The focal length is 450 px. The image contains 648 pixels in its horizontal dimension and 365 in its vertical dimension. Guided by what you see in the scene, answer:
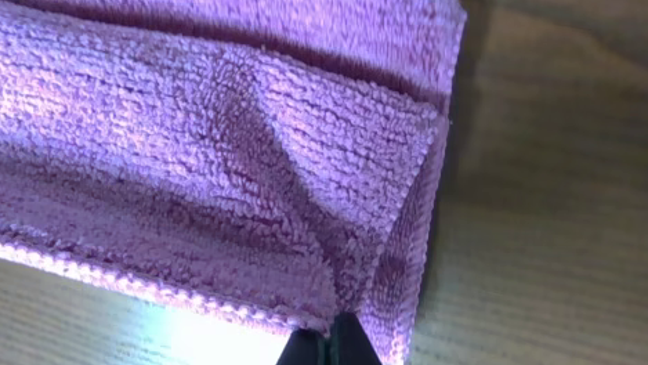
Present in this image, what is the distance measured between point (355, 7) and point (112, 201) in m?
0.092

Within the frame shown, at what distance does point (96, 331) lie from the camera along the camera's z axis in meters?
0.161

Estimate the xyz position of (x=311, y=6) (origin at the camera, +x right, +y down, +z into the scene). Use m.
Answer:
(-0.003, -0.050, 0.126)

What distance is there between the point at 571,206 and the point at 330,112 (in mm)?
71

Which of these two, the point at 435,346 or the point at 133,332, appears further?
the point at 133,332

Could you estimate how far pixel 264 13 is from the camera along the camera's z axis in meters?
0.130

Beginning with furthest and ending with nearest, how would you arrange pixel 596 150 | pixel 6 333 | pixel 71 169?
pixel 6 333, pixel 71 169, pixel 596 150

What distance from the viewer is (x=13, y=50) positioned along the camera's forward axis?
0.453ft

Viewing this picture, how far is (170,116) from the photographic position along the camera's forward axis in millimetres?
128

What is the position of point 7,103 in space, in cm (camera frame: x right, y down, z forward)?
(-10.1, -2.5, 14.1)

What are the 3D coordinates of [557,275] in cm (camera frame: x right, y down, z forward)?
(6.6, 2.6, 12.6)

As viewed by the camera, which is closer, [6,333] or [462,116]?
[462,116]

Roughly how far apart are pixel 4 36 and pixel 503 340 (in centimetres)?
17.8

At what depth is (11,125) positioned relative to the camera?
0.469 feet

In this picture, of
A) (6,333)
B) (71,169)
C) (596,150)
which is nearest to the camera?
(596,150)

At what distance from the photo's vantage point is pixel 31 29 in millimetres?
138

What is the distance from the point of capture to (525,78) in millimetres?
122

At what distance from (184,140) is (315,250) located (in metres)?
0.049

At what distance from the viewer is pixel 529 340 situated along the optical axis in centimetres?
12.9

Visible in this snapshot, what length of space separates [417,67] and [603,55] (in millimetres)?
48

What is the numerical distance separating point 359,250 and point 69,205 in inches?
3.56

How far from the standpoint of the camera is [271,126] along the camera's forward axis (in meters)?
0.128

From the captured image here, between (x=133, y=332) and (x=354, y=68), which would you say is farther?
(x=133, y=332)
